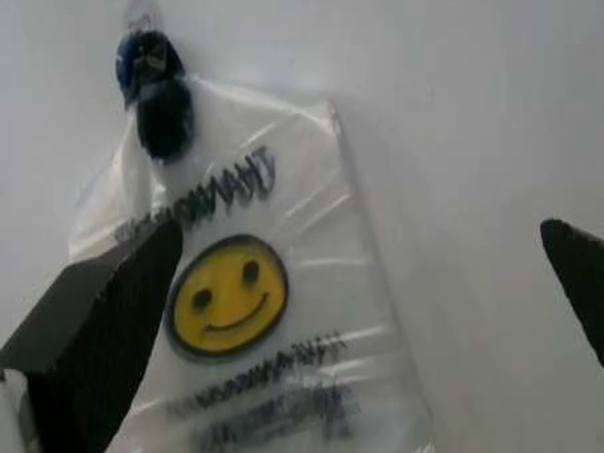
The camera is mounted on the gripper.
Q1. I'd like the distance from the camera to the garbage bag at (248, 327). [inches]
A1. 17.8 inches.

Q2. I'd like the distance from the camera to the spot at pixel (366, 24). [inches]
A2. 15.7 inches.

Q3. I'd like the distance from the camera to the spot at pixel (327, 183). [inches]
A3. 15.5 inches.

